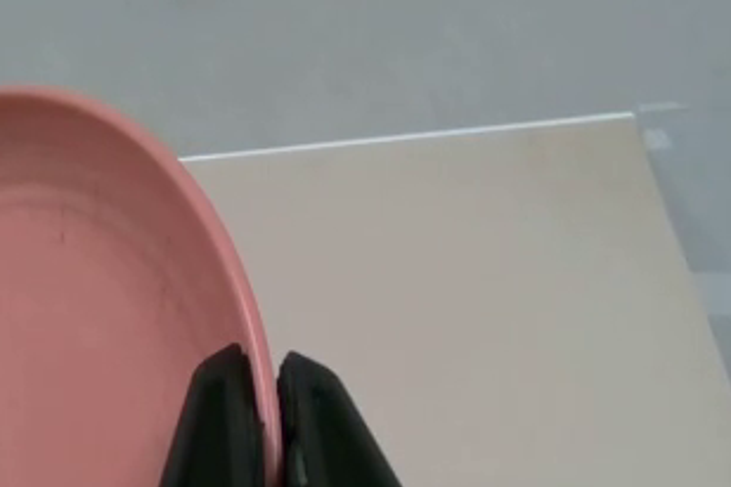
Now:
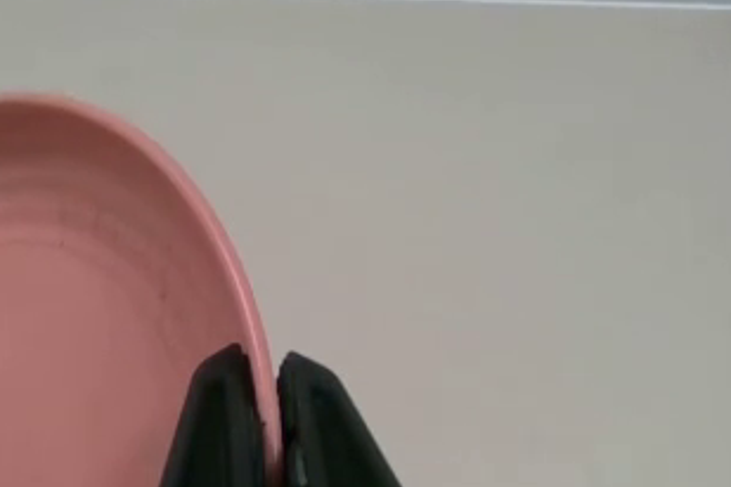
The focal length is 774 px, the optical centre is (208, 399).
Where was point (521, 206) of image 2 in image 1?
hidden
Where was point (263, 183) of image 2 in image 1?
hidden
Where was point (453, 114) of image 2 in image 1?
hidden
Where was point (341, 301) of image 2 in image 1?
out of view
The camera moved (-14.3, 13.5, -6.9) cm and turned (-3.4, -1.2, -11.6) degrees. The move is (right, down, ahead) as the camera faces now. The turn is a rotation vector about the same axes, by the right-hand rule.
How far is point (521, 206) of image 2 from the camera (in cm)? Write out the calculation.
In image 1: hidden, so can't triangulate
Depth by eye ≈ 46.9 cm
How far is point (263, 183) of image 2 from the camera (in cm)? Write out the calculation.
In image 1: hidden, so can't triangulate
Depth by eye ≈ 51.7 cm
